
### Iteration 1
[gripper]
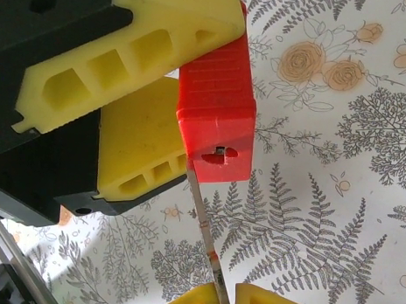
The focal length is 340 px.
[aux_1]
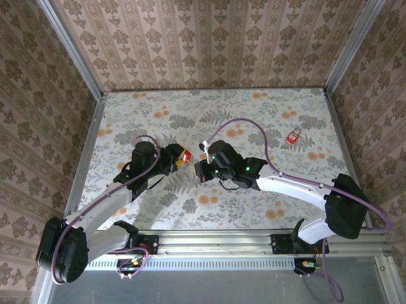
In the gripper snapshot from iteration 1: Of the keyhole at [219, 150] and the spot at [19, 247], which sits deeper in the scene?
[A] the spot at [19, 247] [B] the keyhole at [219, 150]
[A]
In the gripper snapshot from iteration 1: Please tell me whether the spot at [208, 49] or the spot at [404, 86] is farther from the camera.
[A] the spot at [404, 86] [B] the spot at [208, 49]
[A]

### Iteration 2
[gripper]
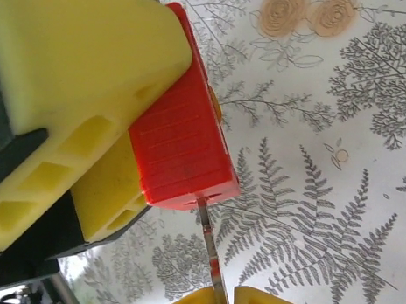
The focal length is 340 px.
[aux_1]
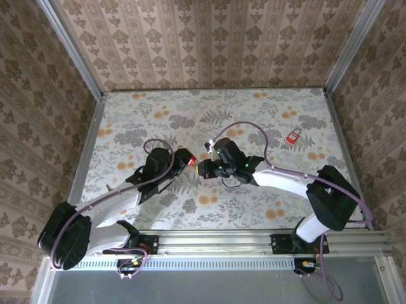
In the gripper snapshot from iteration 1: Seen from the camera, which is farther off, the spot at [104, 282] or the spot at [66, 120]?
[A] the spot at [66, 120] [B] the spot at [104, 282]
[B]

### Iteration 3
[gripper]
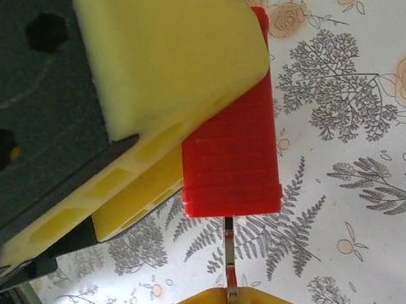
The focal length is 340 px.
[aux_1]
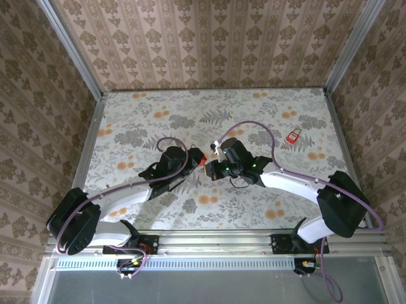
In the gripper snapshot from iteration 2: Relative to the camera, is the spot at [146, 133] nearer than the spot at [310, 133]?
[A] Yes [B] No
[A]
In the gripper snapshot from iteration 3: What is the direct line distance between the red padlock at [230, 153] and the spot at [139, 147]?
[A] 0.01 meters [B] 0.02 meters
[B]
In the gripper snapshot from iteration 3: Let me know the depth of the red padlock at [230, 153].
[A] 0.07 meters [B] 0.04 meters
[A]
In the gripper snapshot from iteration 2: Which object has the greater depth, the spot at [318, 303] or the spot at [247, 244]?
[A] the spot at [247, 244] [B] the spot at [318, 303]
[A]
